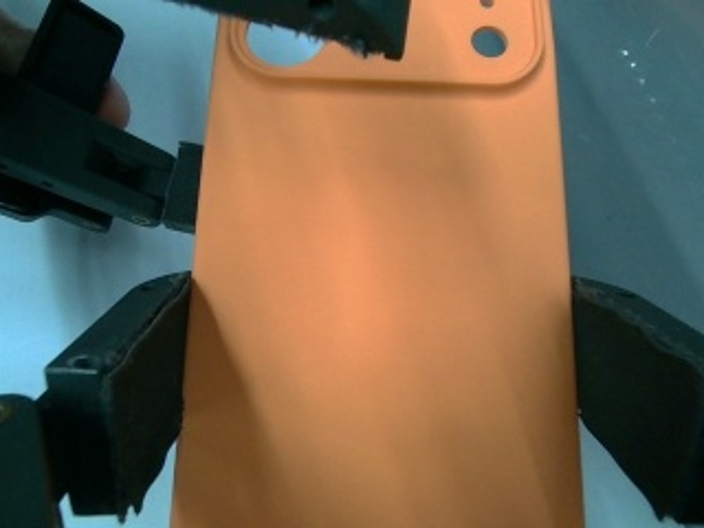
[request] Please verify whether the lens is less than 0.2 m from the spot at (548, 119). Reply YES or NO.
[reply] YES
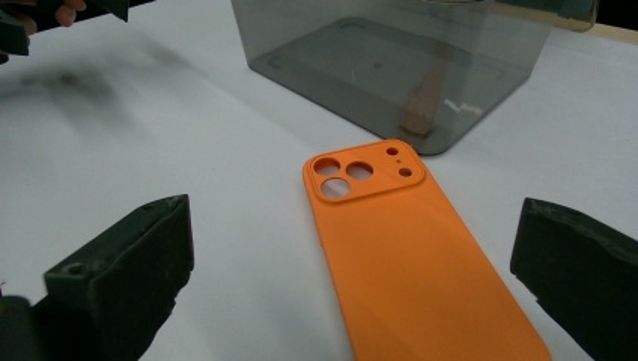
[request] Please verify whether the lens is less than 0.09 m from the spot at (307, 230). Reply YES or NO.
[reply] NO
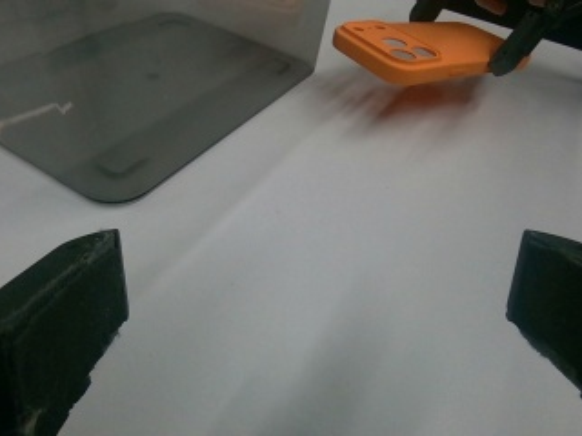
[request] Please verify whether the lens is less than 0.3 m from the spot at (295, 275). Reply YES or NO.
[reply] YES
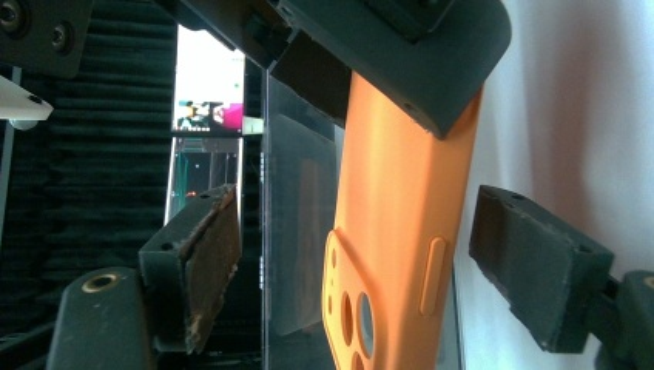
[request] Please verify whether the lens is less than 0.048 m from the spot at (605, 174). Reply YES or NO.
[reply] NO
